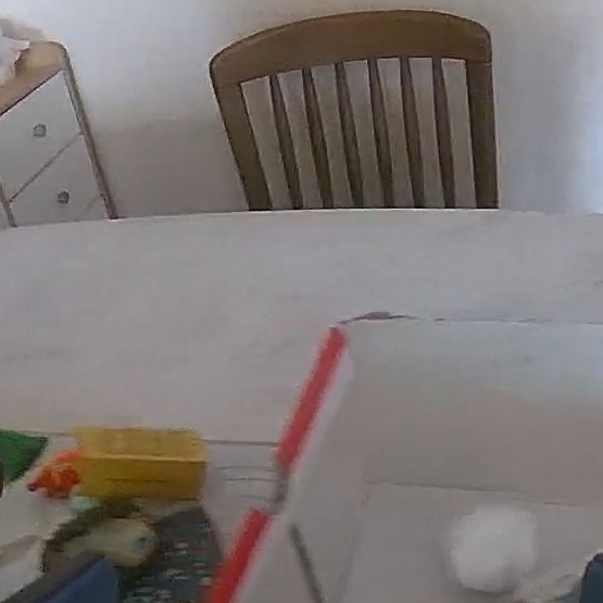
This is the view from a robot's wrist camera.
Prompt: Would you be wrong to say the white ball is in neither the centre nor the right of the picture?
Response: Yes

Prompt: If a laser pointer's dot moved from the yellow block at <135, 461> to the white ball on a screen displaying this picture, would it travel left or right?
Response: Right

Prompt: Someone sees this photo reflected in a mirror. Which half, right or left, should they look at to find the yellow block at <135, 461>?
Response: Right

